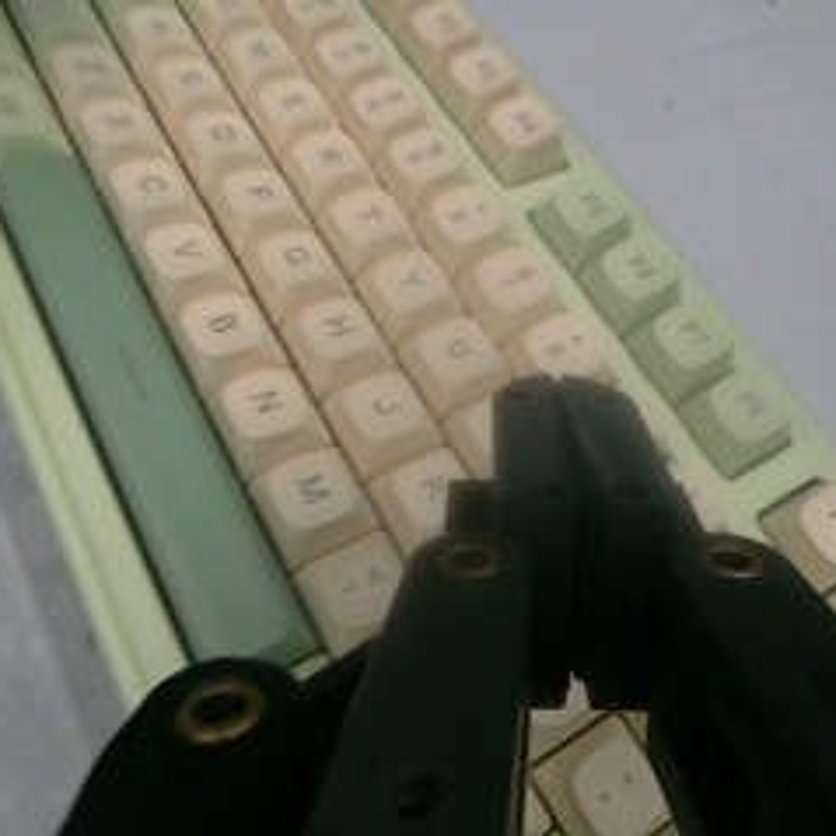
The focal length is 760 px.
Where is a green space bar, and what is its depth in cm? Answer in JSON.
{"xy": [222, 578], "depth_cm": 12.1}
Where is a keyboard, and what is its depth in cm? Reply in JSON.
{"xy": [292, 232], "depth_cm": 15.8}
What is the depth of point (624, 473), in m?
0.086
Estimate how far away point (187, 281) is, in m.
0.145
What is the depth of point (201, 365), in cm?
13.9
